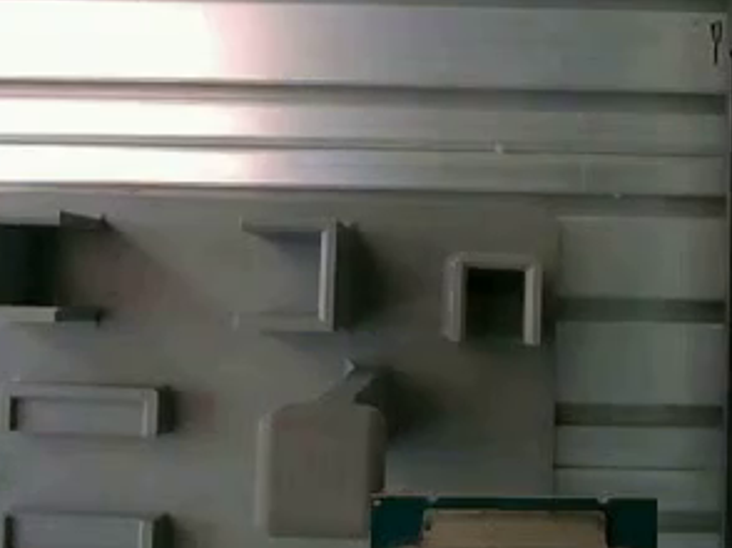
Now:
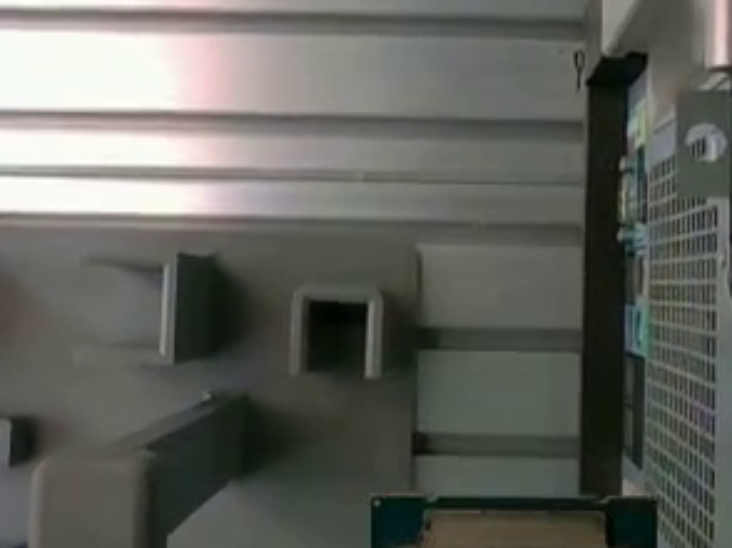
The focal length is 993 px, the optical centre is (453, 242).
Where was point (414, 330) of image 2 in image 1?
[555, 300]
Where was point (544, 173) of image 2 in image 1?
[680, 145]
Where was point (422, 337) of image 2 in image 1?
[561, 308]
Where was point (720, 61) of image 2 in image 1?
out of view
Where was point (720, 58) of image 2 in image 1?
out of view
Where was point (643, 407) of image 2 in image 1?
out of view
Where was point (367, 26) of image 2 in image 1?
out of view
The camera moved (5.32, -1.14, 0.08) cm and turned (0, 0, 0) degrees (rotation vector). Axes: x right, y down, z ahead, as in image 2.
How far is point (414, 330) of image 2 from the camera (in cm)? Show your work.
In image 1: (555, 300)
Lens distortion: small
Corrected for the turn = (555, 300) rotated by (0, 0, 0) degrees = (555, 300)
Parallax in x = 555 - 414 = 141 px
Pixels from centre = 555 - 453 = 102 px
Depth = (focal length · move right - pixels from centre · move ahead) / parallax = (993 · 5.32 - 102 · 0.08) / 141 = (5282.76 - 8.16) / 141 = 5274.6 / 141 = 37.4 cm
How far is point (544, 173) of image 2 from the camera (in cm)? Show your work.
In image 1: (680, 145)
Lens distortion: small
Corrected for the turn = (680, 145) rotated by (0, 0, 0) degrees = (680, 145)
Parallax in x = 680 - 544 = 136 px
Pixels from centre = 680 - 453 = 227 px
Depth = (focal length · move right - pixels from centre · move ahead) / parallax = (993 · 5.32 - 227 · 0.08) / 136 = (5282.76 - 18.16) / 136 = 5264.6 / 136 = 38.7 cm
